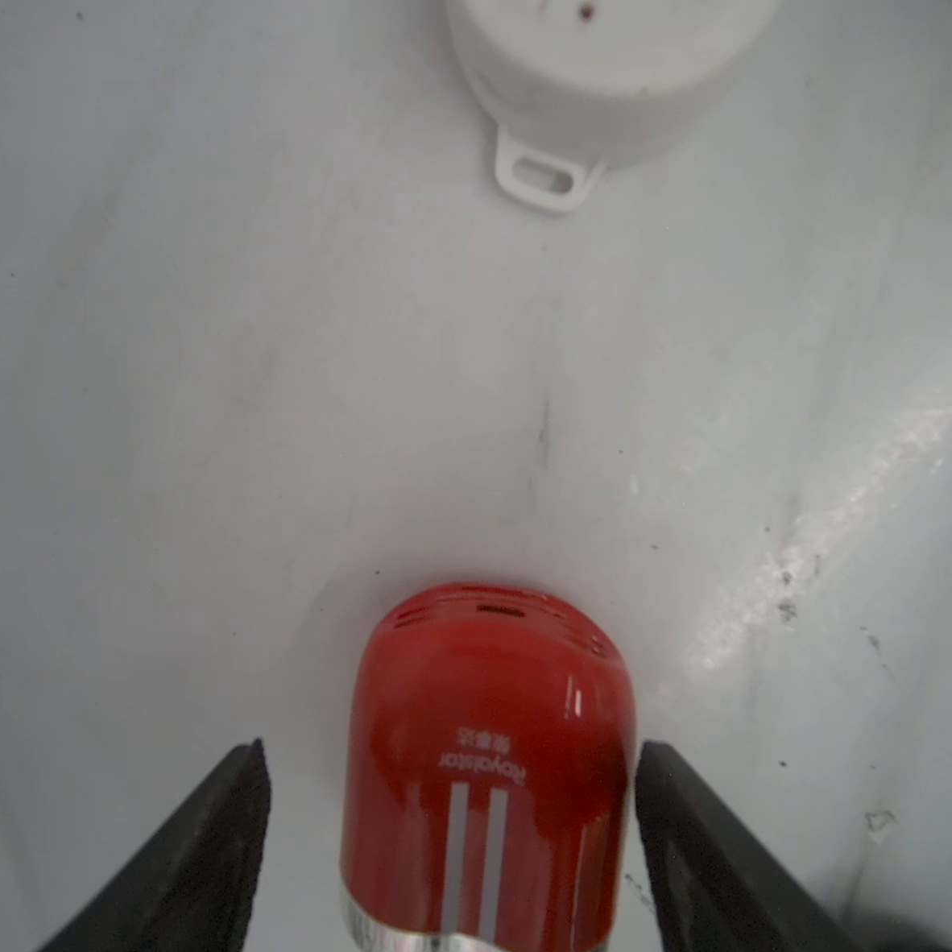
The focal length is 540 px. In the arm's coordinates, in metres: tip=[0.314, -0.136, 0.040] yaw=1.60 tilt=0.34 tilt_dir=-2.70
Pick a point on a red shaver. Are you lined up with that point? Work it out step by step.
Red shaver: at (491, 719)
Where the gripper would land: (455, 778)
Offset right in the image ~ 0.006 m
Offset up in the image ~ 0.014 m
Image right, in the arm's axes = (cos(yaw), sin(yaw)) = (cos(1.60), sin(1.60)) = (-0.029, 1.000)
Image up, in the arm's axes = (-sin(yaw), cos(yaw)) = (-1.000, -0.029)
Move = offset right * image right + offset up * image up = 0.006 * (-0.029, 1.000) + 0.014 * (-1.000, -0.029) = (-0.014, 0.006) m
Goal = tip + move = (0.314, -0.136) + (-0.014, 0.006) = (0.300, -0.130) m
Length of the move = sqrt((-0.014)**2 + 0.006**2) = 0.015 m
Lined up (within 0.02 m)? 0.015 < 0.02, so yes
